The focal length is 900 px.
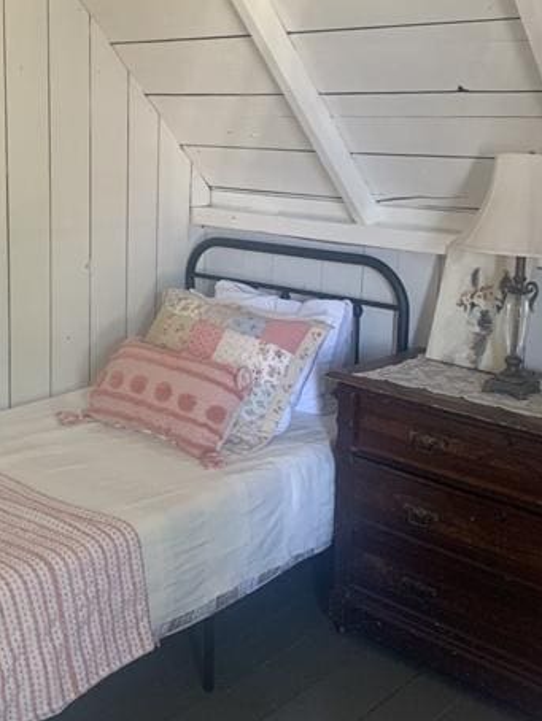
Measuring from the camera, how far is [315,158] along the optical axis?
264 centimetres

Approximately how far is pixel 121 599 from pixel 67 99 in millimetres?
1519

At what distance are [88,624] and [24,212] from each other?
4.25ft

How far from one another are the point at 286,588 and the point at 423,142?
53.9 inches

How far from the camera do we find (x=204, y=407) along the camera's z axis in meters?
2.38

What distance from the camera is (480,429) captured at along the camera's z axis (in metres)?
2.12

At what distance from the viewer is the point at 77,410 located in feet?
8.76

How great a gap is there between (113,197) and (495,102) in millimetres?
1276

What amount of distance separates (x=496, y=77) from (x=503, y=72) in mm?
25

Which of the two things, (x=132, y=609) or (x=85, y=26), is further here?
(x=85, y=26)

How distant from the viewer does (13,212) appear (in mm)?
2589

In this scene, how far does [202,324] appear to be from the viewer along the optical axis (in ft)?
8.61

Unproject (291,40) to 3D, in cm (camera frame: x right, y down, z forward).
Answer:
(5, -81, 224)

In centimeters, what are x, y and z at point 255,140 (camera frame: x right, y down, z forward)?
(-5, -67, 272)

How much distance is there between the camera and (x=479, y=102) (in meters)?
2.14

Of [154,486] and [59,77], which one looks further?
[59,77]

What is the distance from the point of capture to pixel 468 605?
2.24 meters

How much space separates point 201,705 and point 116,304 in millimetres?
1307

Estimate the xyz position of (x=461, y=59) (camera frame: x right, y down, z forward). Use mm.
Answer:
(434, -686, 2044)

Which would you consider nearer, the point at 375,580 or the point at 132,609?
the point at 132,609

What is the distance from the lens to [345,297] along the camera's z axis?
2.85 m
